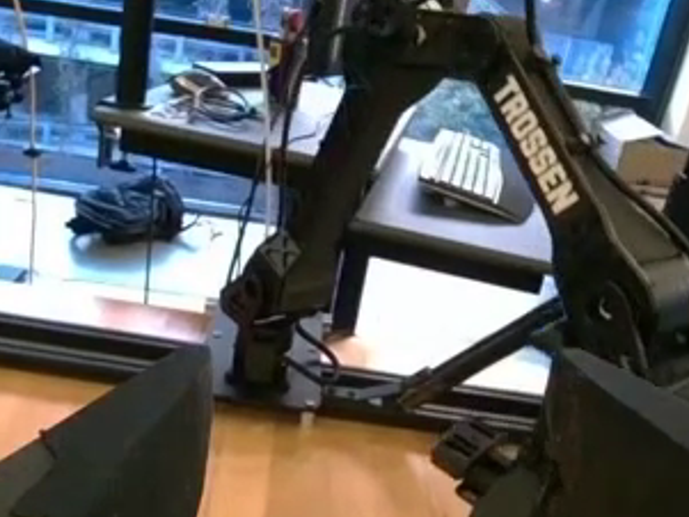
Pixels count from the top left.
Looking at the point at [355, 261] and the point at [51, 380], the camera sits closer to the point at [51, 380].
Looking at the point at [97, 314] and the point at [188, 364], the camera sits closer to the point at [188, 364].
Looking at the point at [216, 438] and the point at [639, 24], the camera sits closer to the point at [216, 438].
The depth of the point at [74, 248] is 2957mm.
